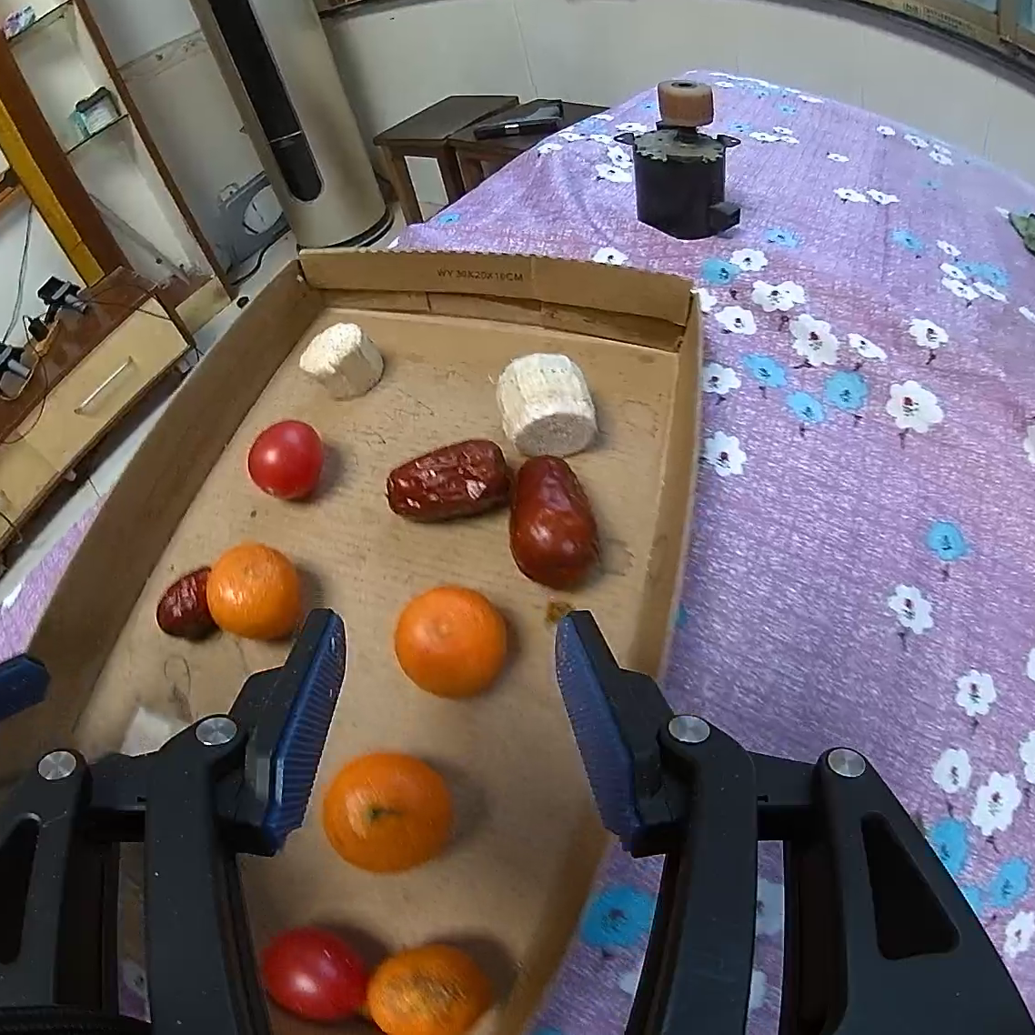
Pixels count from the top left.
Query: how wide the orange at (447, 630) is, in centimetres? Use a full sentence.
Result: The span of the orange at (447, 630) from edge to edge is 3.2 cm.
Query: open gripper how much for the tomato at (286, 457), in centimetres? Use a full sentence.
Result: A gripper closing on the tomato at (286, 457) needs an opening of about 2.9 cm.
Query: Say which is more distant from the camera: the cardboard tray at (447, 318) or the orange at (447, 630). Use a full sentence.
Result: Comparing how far the cardboard tray at (447, 318) and the orange at (447, 630) are from the camera, the farther is the cardboard tray.
Query: What's the distance from my viewpoint to the tomato at (286, 457), in centimetres? Use a full sentence.
Result: The depth of the tomato at (286, 457) is 20.6 cm.
